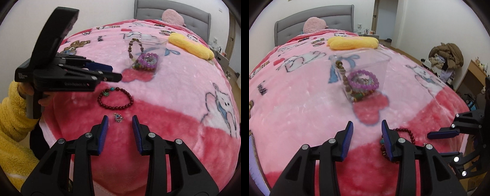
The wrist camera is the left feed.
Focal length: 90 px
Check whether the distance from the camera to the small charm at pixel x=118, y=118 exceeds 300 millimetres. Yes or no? No
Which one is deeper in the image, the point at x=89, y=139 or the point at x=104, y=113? The point at x=104, y=113 is deeper.
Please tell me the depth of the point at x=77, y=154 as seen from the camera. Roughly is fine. Looks like 50 millimetres.
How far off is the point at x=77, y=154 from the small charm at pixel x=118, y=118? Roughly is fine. Around 86 millimetres, point to point.
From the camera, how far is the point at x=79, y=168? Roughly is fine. Maybe 39 millimetres.
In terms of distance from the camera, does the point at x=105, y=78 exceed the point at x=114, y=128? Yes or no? Yes
